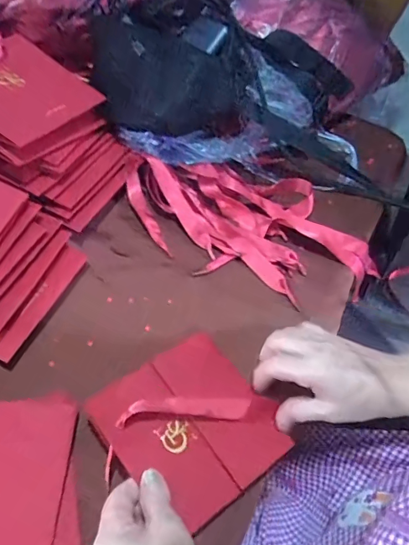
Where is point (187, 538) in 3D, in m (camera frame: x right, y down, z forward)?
(-0.012, 0.181, 0.291)

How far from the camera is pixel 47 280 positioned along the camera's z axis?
47.6cm

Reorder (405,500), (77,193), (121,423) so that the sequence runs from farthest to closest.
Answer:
(77,193)
(121,423)
(405,500)

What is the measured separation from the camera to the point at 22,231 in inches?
18.50

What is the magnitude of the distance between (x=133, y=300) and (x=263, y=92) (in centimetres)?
28.9

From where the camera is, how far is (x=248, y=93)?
0.520 m

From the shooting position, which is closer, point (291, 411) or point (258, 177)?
point (291, 411)

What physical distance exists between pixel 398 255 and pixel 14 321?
83.7 cm

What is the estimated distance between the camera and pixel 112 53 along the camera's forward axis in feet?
1.829

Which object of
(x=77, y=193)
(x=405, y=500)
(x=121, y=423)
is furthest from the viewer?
(x=77, y=193)

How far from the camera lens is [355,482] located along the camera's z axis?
0.421m

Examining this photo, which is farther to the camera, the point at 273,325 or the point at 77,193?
the point at 77,193

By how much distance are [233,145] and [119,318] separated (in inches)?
9.93

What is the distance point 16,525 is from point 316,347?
292 mm

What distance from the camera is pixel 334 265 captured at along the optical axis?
49.3cm

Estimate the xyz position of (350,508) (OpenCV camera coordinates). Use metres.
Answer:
(0.128, 0.207, 0.375)

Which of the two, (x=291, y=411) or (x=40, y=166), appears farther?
(x=40, y=166)

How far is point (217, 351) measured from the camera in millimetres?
432

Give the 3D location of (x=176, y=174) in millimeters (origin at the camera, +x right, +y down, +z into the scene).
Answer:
(-34, -120, 539)

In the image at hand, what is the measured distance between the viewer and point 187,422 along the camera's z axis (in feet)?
1.256

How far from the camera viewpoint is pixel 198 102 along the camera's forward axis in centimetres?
54.0

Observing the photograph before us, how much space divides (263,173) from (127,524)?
408 mm

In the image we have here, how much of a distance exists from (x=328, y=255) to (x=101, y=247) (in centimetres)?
26.1
